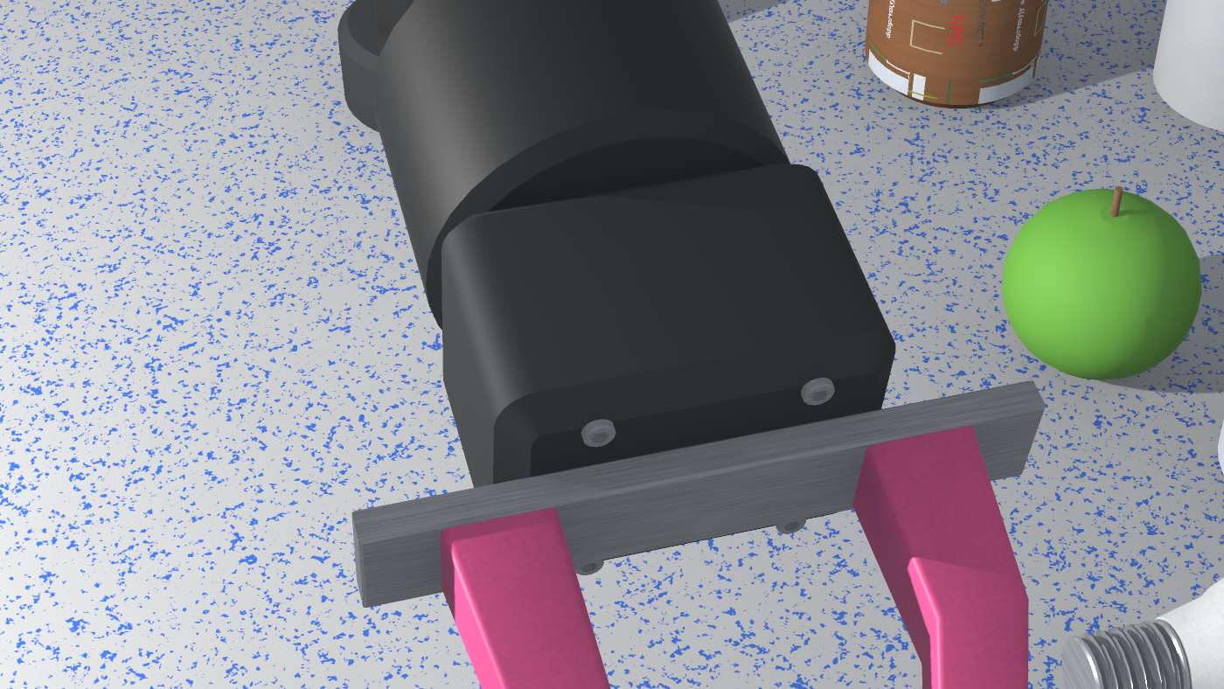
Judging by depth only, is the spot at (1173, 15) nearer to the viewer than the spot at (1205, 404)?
no
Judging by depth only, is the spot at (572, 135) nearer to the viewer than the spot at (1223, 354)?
yes
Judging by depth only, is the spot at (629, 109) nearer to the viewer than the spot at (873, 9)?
yes
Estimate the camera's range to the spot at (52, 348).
69.6cm
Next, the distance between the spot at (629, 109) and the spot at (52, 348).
41.2cm
